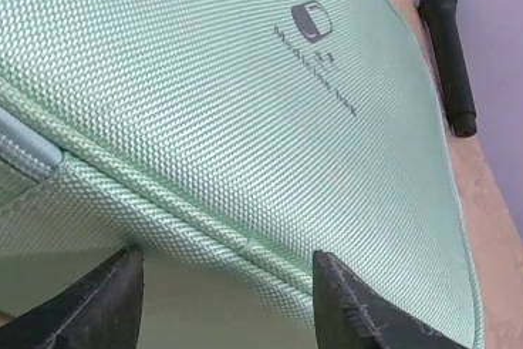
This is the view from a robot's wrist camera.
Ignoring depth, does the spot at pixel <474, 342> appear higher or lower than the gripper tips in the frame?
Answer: lower
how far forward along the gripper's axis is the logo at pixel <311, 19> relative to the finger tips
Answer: approx. 12.9 centimeters
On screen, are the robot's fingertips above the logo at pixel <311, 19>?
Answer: no
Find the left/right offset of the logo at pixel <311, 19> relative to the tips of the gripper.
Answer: 3.3 centimeters to the right
